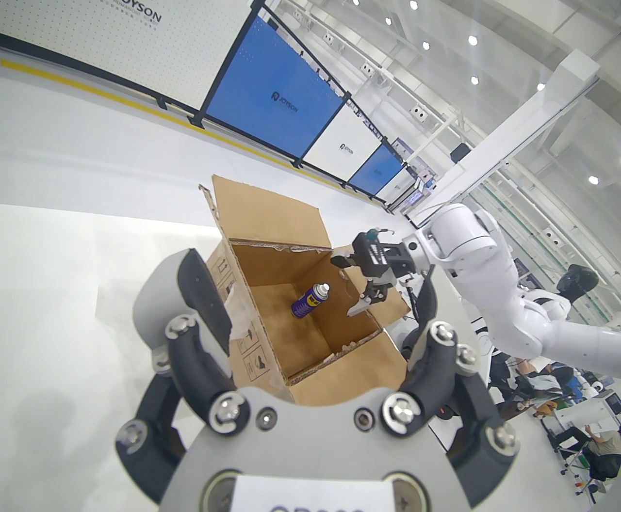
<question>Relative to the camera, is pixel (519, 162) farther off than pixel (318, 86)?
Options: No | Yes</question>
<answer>Yes</answer>
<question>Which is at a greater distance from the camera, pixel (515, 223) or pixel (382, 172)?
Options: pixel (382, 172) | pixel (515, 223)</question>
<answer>pixel (515, 223)</answer>
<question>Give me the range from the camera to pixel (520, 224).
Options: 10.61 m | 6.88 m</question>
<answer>6.88 m</answer>
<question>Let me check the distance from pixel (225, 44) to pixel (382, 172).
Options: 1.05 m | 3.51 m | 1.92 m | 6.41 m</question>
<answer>3.51 m</answer>
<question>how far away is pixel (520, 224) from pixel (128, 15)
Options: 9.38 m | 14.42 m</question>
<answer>9.38 m</answer>
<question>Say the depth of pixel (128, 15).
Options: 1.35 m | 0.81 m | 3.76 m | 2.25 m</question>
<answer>1.35 m</answer>
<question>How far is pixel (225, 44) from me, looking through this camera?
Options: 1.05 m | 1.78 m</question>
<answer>1.78 m</answer>
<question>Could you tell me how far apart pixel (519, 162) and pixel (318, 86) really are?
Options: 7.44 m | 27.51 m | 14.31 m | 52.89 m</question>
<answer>7.44 m</answer>
